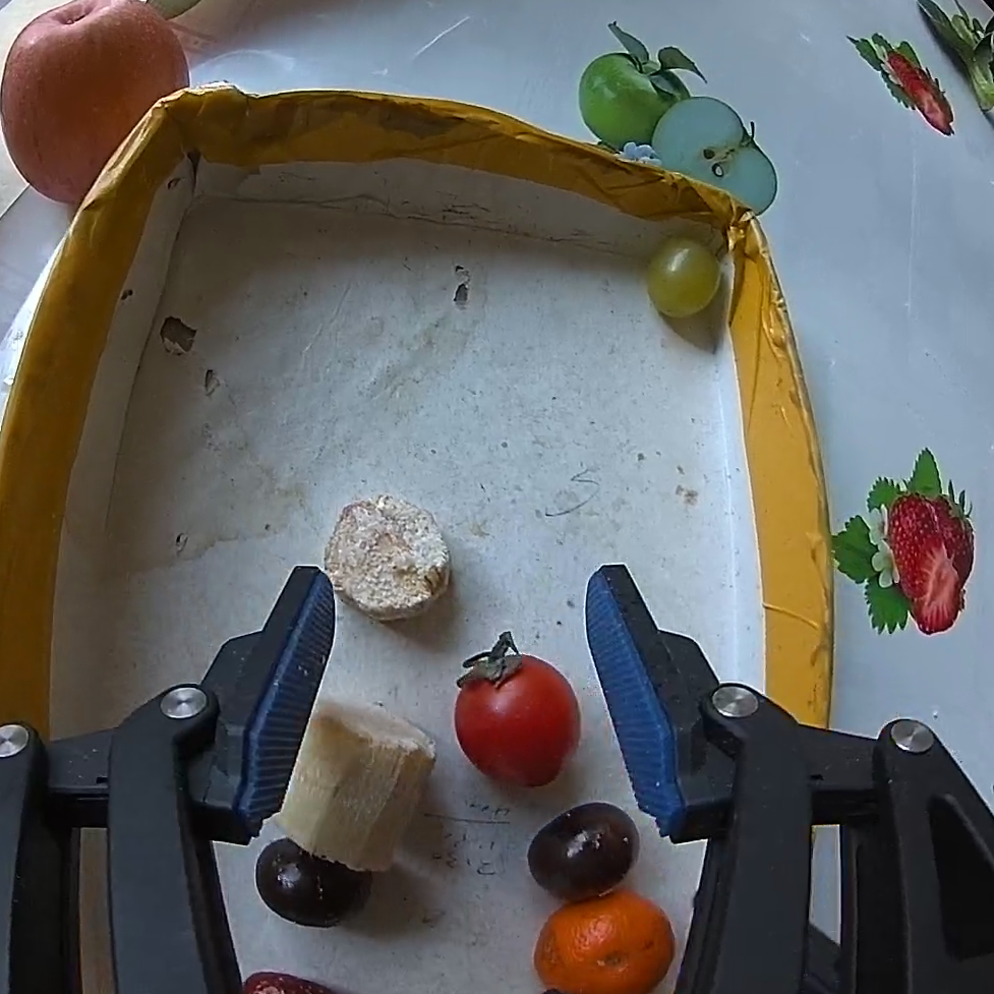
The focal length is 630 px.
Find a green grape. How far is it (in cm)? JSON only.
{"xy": [684, 274], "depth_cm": 18.2}
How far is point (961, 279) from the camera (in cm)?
23.2
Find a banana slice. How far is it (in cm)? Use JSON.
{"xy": [391, 559], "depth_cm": 14.4}
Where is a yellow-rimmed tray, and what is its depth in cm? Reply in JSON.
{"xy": [780, 404], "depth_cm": 16.1}
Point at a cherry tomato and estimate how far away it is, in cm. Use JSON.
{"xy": [518, 719], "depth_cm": 12.7}
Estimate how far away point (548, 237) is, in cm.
19.8
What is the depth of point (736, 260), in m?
0.178
